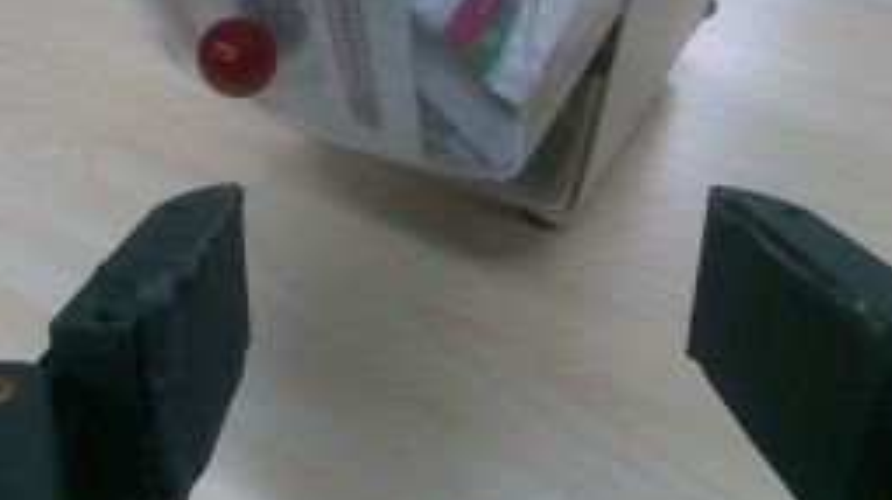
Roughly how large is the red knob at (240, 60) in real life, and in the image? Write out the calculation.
True span ≈ 1.6 cm
Edge pixels: (209, 28), (263, 83)
Span in pixels = √((263 − 209)² + (83 − 28)²) = 77 px
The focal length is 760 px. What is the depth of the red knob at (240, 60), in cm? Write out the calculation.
Distance from the camera = focal length × true span ÷ span in pixels = 760 × 1.6 ÷ 77 = 15.8 cm
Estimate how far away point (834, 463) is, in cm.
7.3
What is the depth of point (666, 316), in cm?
26.2
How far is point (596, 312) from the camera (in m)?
0.262
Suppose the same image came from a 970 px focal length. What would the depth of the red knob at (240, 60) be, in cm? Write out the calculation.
Distance from the camera = focal length × true span ÷ span in pixels = 970 × 1.6 ÷ 77 = 20.2 cm
